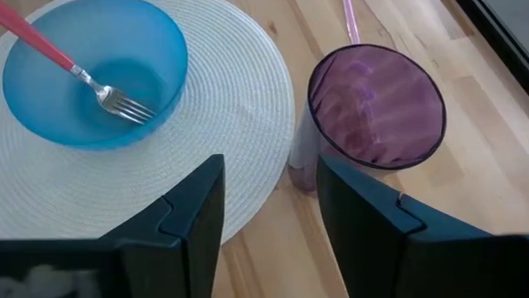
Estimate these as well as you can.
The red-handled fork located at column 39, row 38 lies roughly 12 inches from the fingertips.
